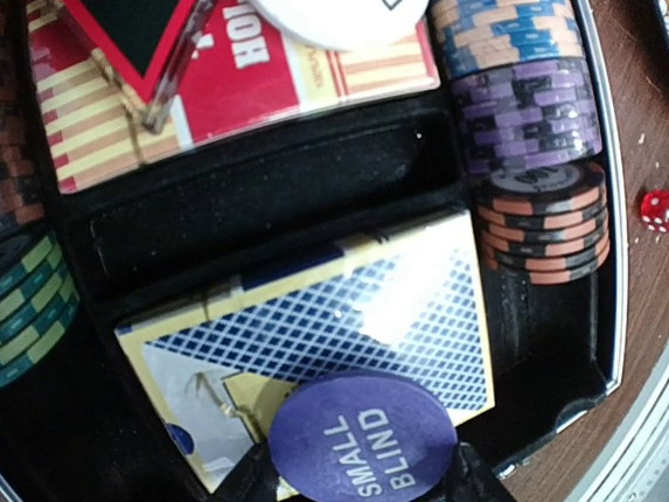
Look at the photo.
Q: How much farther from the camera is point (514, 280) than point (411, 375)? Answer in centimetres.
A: Point (514, 280) sits deeper in the scene than point (411, 375), by 2.9cm.
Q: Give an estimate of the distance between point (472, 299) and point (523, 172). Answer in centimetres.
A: distance from point (472, 299) to point (523, 172) is roughly 3.6cm
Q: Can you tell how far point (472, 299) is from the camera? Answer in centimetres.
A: The range from the camera to point (472, 299) is 9.9cm.
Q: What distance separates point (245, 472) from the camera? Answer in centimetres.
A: The distance from the camera to point (245, 472) is 7.6cm.
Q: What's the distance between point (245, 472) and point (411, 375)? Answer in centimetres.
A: The straight-line distance between point (245, 472) and point (411, 375) is 4.8cm.
